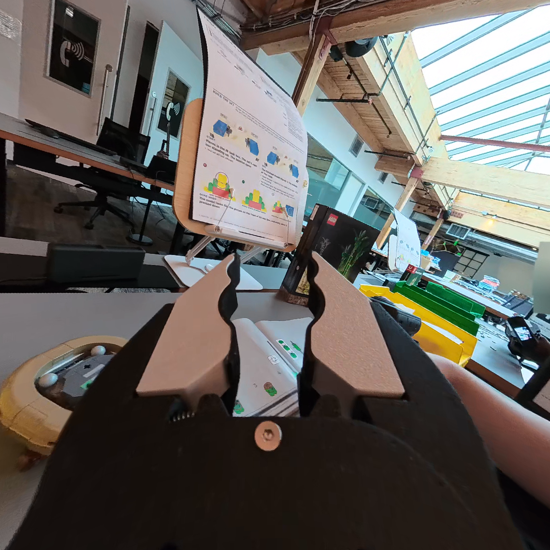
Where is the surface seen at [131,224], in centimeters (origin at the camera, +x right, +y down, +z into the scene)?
(-158.5, -55.7, 255.6)

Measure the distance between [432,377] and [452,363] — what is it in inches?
13.70

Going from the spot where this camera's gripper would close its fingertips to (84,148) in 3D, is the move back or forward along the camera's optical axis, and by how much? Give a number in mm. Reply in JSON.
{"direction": "forward", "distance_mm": 1257}

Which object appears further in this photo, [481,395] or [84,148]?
[84,148]

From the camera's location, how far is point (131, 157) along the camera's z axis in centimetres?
228.0

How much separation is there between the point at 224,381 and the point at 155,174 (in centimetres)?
165.8

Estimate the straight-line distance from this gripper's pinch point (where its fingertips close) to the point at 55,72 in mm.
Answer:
4427

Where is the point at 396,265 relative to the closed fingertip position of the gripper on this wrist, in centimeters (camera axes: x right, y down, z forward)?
(75.1, -4.2, 127.7)

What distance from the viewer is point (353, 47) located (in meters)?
2.801

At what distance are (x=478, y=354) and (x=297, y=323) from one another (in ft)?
2.422

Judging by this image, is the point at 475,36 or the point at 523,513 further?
the point at 475,36

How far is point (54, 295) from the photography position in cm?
31.6

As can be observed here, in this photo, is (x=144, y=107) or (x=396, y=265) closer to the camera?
(x=396, y=265)

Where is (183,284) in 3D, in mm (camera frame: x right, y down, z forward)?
(-193, 20, 487)

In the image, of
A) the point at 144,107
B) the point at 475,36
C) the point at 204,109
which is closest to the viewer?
the point at 204,109

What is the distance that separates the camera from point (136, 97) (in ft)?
11.126

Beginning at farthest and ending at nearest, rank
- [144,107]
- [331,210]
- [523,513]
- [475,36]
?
1. [475,36]
2. [144,107]
3. [331,210]
4. [523,513]

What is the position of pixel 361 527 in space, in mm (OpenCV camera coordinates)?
(14, 42, 39)

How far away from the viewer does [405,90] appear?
422.1 cm

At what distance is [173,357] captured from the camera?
7.2 cm

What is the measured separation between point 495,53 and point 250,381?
6.488 metres

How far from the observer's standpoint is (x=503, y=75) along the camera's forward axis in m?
4.246

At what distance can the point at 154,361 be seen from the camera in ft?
0.232

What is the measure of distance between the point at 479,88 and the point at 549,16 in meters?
1.558

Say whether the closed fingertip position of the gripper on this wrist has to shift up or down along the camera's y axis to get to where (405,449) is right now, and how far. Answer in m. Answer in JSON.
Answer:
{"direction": "down", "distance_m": 0.051}

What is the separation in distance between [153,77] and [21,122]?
254.0 centimetres

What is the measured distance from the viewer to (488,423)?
11.66 inches
